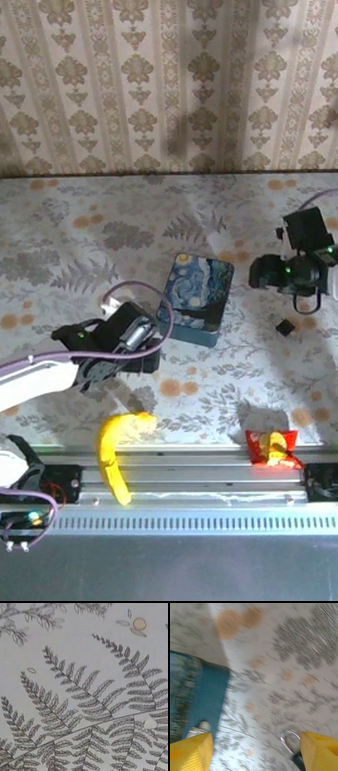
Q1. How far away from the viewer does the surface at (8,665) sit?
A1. About 16.5 cm.

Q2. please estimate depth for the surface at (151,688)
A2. About 15.9 cm.

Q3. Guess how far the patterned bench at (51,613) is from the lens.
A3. About 16.5 cm.

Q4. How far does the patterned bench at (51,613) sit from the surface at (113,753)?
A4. About 8.9 cm.

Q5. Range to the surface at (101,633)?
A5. About 16.2 cm.

